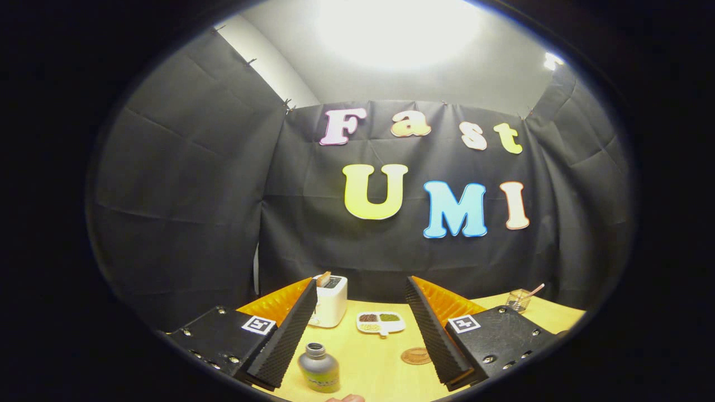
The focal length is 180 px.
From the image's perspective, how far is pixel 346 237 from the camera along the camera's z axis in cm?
78.8

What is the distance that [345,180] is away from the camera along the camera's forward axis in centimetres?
85.1

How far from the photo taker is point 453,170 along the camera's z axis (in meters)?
0.805

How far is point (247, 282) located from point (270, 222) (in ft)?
1.299

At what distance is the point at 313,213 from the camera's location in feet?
2.723

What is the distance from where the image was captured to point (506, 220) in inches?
28.05

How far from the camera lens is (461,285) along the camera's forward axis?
67.9 cm

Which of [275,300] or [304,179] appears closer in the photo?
[275,300]

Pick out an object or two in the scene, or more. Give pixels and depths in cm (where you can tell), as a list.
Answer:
- round brown coaster (416, 355)
- white toaster (330, 300): 42.8 cm
- clear cup (519, 299)
- small grey bottle (319, 368)
- white divided dish (380, 322): 47.6 cm
- yellow table (386, 363)

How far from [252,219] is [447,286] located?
0.999 m

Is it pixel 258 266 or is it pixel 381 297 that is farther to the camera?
pixel 258 266

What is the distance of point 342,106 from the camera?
0.985 m

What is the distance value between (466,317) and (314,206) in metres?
0.821

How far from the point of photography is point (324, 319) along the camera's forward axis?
1.373ft

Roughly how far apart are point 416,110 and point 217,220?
1251 millimetres

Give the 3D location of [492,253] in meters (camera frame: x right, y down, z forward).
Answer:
(0.614, 0.249, 0.691)

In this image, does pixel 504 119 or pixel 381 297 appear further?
pixel 504 119

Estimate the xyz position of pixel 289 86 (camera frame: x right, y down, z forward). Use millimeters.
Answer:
(-732, -1388, 1309)
